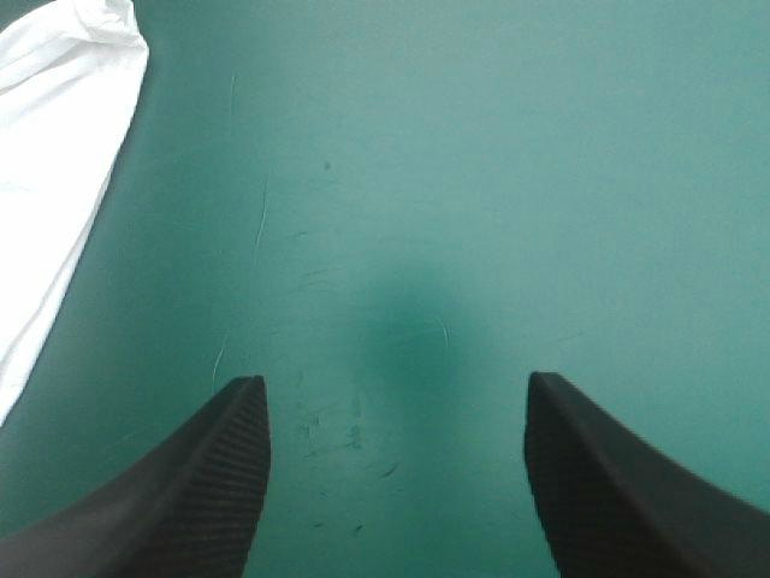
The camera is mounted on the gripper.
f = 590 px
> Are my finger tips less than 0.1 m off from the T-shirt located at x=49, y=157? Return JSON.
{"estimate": false}
